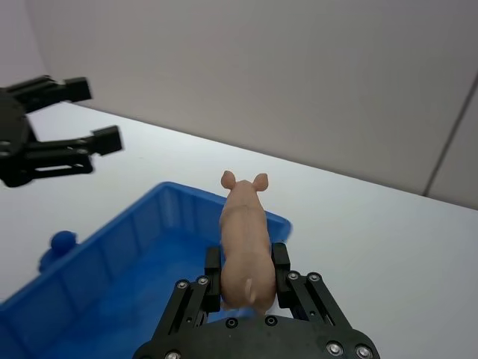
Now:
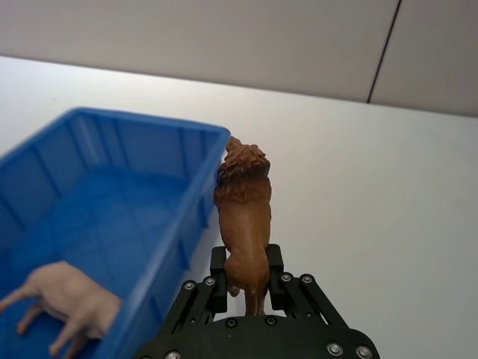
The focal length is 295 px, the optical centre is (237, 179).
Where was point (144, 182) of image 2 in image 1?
hidden
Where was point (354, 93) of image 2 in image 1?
[412, 186]
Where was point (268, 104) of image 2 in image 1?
[325, 185]
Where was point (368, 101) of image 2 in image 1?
[424, 194]
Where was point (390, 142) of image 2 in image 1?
[444, 243]
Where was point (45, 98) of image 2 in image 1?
[133, 155]
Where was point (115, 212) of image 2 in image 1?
[183, 277]
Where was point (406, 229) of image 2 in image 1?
[455, 345]
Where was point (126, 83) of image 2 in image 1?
[200, 148]
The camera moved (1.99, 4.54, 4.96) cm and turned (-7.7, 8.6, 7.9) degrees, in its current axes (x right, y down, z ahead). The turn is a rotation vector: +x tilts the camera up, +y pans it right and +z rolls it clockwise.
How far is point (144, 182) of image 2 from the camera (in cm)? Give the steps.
In image 1: hidden, so can't triangulate
Depth by eye ≈ 32.5 cm
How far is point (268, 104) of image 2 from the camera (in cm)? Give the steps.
In image 1: (325, 185)
Lens distortion: small
Without the rotation = (325, 185) rotated by (7.7, -8.6, -7.9) degrees = (276, 137)
Shift in y = 137 - 104 = 33 px
Pixels from centre = 137 - 179 = -42 px
Depth = (focal length × move down - pixels from centre × move ahead) / shift = (295 × 4.54 - (-42) × 4.96) / 33 = (1339.3 - (-208.32)) / 33 = 1547.62 / 33 = 46.9 cm
